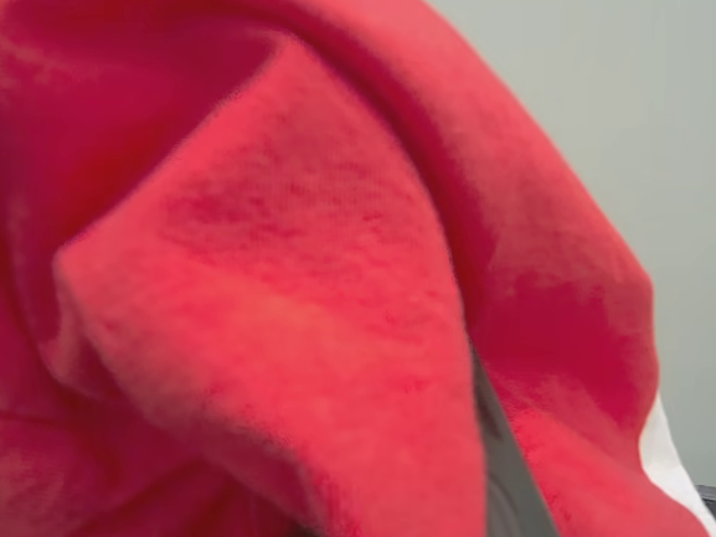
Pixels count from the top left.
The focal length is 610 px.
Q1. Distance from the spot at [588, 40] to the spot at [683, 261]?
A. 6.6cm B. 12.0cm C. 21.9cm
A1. C

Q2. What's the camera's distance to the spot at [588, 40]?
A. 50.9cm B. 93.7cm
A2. A

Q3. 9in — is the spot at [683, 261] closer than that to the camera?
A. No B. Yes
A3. A

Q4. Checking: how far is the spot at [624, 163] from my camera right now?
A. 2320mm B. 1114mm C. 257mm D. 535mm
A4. D

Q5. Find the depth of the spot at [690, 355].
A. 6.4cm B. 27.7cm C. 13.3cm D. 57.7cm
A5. D

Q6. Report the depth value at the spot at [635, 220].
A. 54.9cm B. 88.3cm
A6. A

